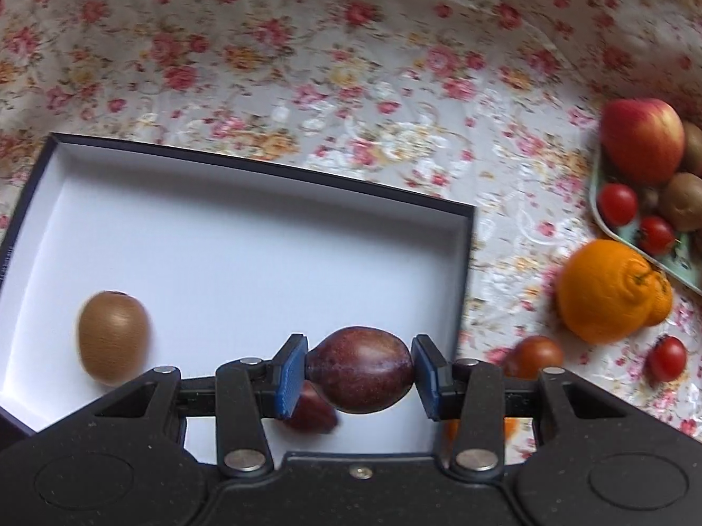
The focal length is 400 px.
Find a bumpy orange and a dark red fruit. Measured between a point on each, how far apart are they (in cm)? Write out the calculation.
Bumpy orange: pixel (607, 285), depth ≈ 20.0 cm
Dark red fruit: pixel (360, 368), depth ≈ 12.4 cm
Gap across the image ≈ 14.6 cm
Depth gap = 20.0 - 12.4 = 7.6 cm
Total distance = √(gap across the image² + depth gap²) = √(14.6² + 7.6²) = 16.5 cm
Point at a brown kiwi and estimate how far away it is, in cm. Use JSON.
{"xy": [113, 328], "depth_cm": 19.1}
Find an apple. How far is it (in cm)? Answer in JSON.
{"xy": [642, 132], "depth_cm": 23.2}
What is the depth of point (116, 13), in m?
0.234
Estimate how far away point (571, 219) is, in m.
0.275
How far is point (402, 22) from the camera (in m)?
0.289
